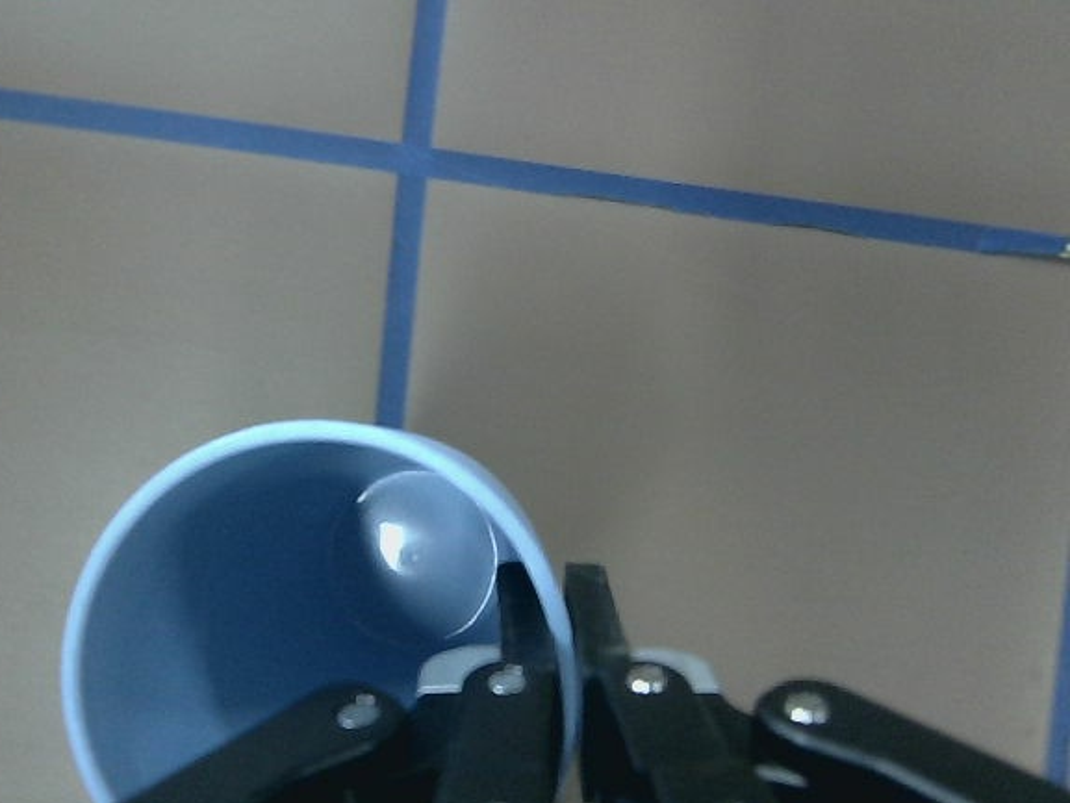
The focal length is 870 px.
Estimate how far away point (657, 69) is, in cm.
25.8
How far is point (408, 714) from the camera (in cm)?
10.9
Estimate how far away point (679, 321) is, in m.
0.26
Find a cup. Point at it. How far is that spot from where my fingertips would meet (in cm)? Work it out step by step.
Where the fingertips would meet: pixel (554, 621), depth: about 15.9 cm
Cup: pixel (301, 557), depth: about 22.0 cm
Forward = object depth - fingertip depth = 22.0 - 15.9 = 6.1 cm
Right of the fingertips: about -6.0 cm
Down from the fingertips: about -0.1 cm
Distance = sqrt(forward^2 + right^2 + down^2) = sqrt(6.1^2 + (-6.0)^2 + (-0.1)^2) = 8.6 cm
